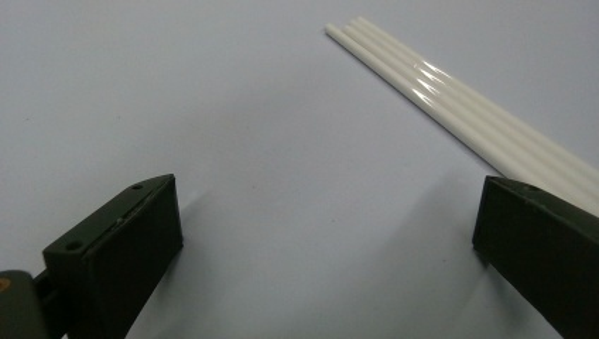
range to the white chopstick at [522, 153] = 10.6 centimetres
